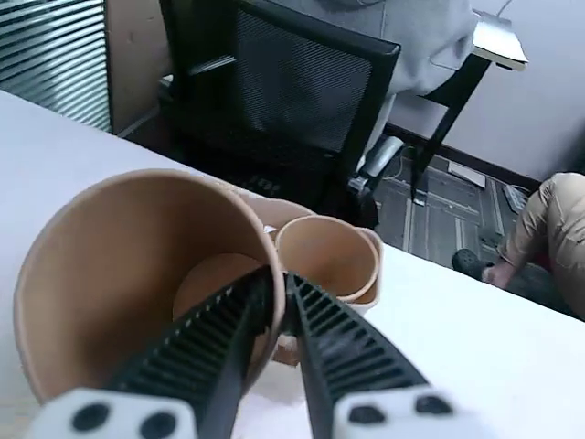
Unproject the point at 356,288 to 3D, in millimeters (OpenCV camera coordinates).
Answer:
(39, 48, 288)

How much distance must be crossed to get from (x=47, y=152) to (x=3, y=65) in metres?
0.473

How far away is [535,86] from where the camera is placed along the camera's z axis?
1.938 meters

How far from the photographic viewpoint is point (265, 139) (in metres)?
0.842

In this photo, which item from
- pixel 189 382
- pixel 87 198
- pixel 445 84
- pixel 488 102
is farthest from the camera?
pixel 488 102

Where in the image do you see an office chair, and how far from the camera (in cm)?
(293, 91), 72.2 cm

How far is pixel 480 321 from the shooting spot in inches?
19.21

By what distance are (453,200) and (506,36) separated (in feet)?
2.453

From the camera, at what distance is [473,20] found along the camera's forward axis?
89.6 centimetres

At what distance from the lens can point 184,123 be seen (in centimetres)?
88.3

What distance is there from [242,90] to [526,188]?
1978 mm

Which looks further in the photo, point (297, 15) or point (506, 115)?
point (506, 115)

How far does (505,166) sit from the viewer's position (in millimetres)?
2221

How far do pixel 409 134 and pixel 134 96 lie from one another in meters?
1.403

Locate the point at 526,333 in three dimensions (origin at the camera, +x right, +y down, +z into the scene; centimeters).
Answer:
(26.9, 13.5, 49.4)

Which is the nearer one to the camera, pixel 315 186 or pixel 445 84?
pixel 315 186

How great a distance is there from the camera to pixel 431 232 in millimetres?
1790

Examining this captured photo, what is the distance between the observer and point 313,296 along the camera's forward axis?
0.122 meters
